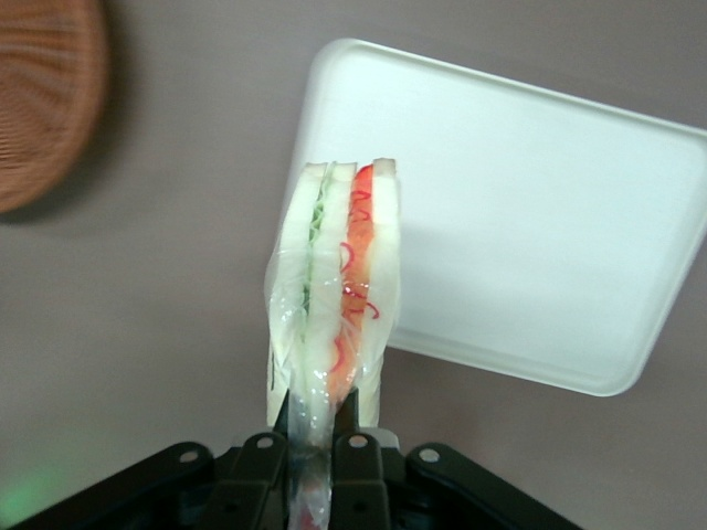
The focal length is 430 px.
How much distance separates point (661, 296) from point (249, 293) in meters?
0.410

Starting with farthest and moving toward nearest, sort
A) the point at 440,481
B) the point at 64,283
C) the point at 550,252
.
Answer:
1. the point at 64,283
2. the point at 550,252
3. the point at 440,481

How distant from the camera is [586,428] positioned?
45.8cm

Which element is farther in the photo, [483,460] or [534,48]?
[483,460]

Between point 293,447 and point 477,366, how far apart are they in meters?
0.353

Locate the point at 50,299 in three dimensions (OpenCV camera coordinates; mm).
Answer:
(-322, 31, 447)

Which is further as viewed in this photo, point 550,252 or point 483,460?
point 483,460

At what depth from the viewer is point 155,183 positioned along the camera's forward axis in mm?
413

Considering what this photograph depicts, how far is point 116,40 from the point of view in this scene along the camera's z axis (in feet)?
1.256

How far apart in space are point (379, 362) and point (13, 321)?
0.476 meters

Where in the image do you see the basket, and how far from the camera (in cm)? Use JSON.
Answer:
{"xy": [43, 99], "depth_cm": 38.5}

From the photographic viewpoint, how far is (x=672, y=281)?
415 millimetres

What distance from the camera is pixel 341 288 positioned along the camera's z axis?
16.5 cm

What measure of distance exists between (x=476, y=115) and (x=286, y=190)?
0.189m

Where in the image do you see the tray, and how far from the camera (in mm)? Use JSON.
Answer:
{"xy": [531, 220], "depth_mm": 407}

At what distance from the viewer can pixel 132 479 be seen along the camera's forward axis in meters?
0.100

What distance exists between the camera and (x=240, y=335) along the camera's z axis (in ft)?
1.474

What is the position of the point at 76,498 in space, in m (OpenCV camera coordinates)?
(-0.062, 0.050, 0.094)

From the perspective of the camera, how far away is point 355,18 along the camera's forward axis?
37.4 centimetres
